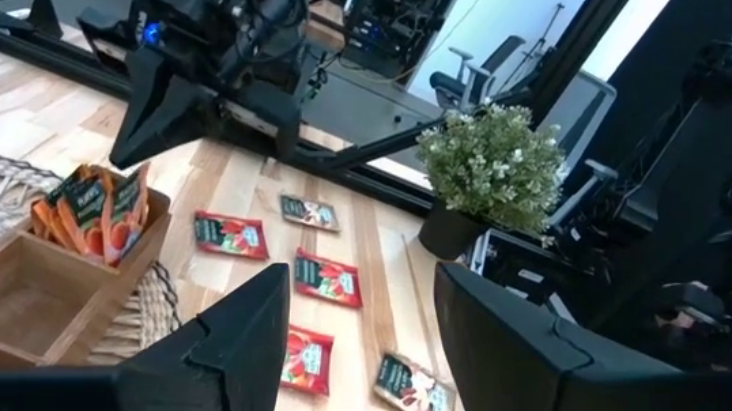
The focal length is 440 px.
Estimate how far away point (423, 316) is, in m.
0.497
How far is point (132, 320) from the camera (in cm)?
33.0
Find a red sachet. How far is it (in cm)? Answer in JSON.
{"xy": [302, 377], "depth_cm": 35.1}
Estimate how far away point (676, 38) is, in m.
2.372
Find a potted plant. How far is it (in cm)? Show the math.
Location: (493, 161)
Edges: (432, 182), (560, 181)
Apparent size = sqrt((560 - 432)^2 + (182 - 181)^2) = 128 px
Real size ≈ 15.2 cm
Depth = focal length * real size / apparent size = 440 * 15.2 / 128 = 52.2 cm
